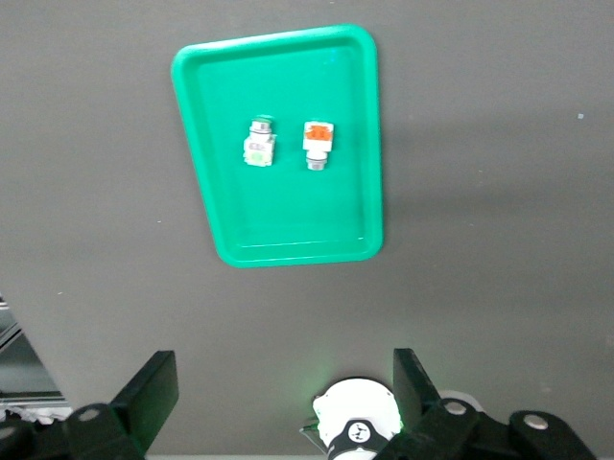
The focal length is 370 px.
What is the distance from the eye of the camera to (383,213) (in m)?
0.584

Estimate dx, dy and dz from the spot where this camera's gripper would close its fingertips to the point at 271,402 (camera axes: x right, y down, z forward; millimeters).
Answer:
(-75, 305, 645)

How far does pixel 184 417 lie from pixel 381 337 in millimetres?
508

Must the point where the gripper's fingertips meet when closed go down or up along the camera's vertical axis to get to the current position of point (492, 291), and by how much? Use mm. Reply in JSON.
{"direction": "down", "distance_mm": 37}

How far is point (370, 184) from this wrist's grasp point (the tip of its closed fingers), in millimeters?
405

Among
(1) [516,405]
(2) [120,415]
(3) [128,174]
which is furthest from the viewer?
(1) [516,405]

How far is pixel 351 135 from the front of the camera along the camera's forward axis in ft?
1.746

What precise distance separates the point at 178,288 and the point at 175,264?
5.5 cm

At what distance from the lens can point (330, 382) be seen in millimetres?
767

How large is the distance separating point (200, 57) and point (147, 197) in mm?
241

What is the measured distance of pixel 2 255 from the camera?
681 mm

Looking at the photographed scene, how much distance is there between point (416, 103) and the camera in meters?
0.505

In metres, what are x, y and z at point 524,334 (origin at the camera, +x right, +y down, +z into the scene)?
(0.391, 0.184, 0.672)

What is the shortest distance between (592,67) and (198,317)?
28.65 inches

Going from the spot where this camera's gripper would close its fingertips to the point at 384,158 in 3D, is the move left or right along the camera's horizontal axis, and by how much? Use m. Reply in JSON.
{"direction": "right", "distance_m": 0.119}

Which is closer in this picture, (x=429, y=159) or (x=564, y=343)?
(x=429, y=159)

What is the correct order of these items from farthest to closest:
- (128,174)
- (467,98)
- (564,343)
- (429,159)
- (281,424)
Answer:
(281,424) > (564,343) > (128,174) > (429,159) > (467,98)

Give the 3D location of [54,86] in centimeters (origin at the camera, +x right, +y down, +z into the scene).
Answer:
(-37.0, -21.4, 53.3)

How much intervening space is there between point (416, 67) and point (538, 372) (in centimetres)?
61.5

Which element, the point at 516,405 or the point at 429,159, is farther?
the point at 516,405

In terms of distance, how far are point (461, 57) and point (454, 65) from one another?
1.2cm

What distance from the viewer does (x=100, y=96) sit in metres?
0.535

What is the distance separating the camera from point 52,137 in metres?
0.569

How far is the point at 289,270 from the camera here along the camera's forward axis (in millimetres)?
647

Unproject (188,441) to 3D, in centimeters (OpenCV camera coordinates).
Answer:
(-29.6, 50.5, 89.9)

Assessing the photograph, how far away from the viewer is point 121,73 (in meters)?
0.518

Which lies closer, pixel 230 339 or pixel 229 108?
pixel 229 108
